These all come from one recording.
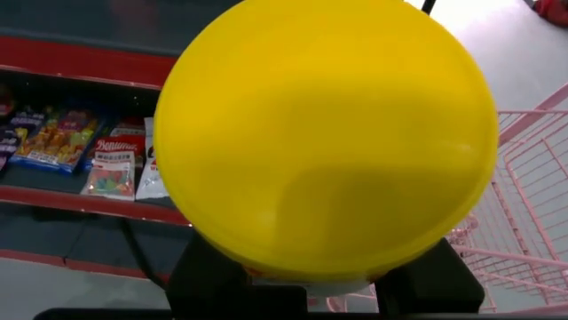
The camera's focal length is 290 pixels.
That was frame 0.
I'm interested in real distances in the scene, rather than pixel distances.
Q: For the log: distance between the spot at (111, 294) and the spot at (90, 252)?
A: 16.2 cm.
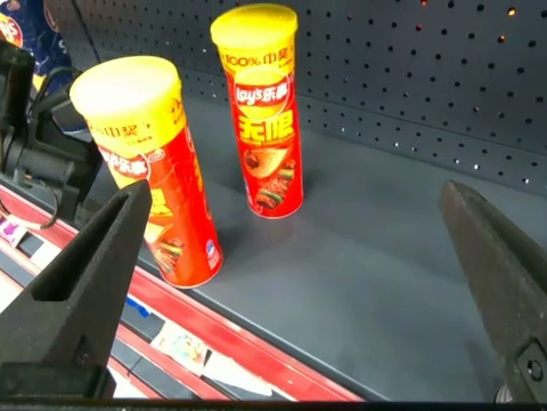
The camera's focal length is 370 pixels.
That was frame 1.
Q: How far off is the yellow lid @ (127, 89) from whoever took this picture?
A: 22.3 cm.
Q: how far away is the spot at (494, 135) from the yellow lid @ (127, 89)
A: 37.7 cm.
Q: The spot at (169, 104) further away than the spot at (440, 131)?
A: No.
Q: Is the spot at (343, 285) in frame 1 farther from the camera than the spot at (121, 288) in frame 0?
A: No.
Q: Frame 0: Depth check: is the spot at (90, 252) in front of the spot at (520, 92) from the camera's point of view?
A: Yes.
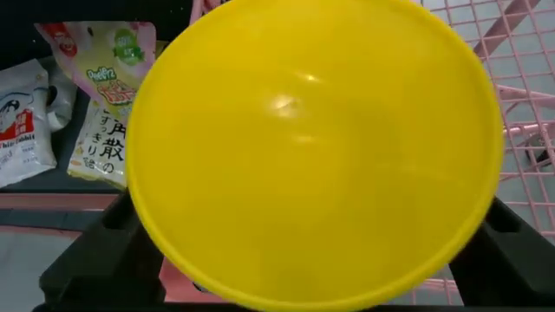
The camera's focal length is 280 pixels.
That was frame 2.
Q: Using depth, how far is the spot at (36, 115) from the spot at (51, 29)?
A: 27.5 cm.
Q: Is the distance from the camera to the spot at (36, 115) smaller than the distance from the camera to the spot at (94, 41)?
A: No.
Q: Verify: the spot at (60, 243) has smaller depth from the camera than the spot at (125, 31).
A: No.
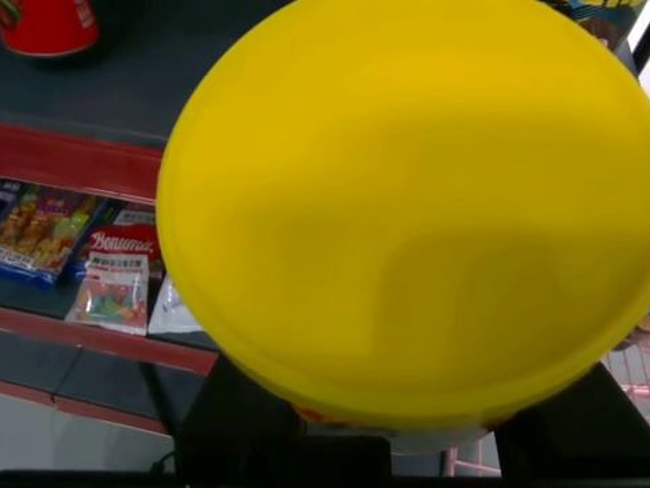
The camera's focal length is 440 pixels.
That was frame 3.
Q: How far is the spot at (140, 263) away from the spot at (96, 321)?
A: 10.5 cm.
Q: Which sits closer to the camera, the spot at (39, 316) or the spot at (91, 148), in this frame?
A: The spot at (91, 148).
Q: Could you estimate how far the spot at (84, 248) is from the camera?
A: 73.9 cm.
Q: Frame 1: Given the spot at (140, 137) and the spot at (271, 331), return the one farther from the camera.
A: The spot at (271, 331).
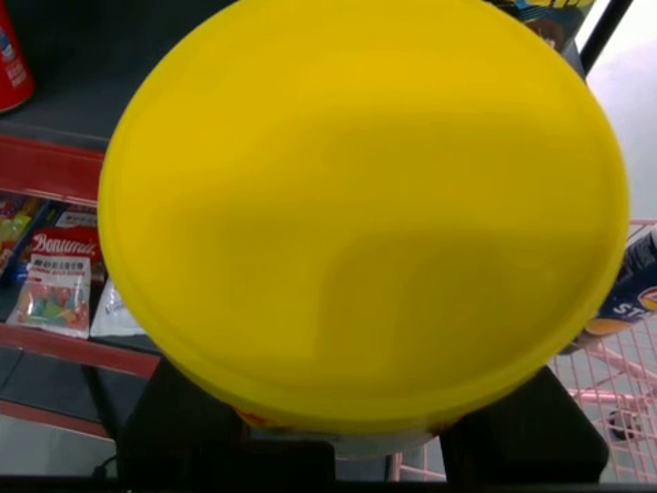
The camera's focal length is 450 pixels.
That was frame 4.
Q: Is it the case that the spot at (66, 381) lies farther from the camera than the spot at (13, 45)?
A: Yes.
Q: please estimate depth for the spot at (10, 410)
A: 94.5 cm.
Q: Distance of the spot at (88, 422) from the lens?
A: 93.7 cm.
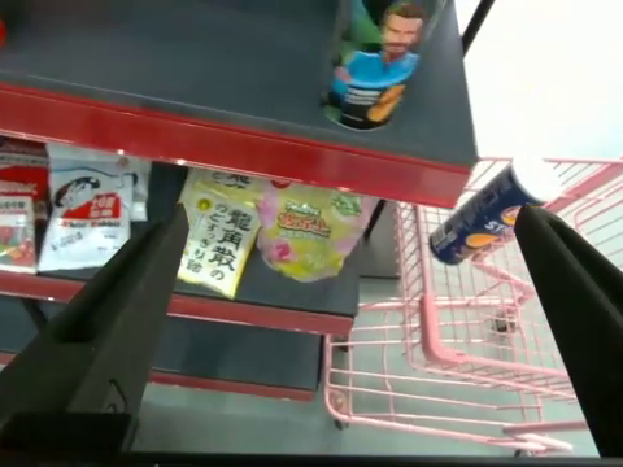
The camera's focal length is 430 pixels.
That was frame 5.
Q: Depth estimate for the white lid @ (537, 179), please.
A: 51.5 cm.
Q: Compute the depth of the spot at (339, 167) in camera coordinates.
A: 33.8 cm.
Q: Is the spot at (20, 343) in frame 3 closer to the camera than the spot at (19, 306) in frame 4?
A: No.
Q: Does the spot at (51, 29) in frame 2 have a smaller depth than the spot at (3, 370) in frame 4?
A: Yes.
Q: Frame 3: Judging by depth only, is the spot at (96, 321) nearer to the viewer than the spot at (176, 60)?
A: No.
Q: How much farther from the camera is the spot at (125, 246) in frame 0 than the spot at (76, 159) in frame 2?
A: 54.9 cm.
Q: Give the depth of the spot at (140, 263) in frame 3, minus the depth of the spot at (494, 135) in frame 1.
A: 27.8 cm.
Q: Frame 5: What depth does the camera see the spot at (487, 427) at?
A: 115.2 cm.
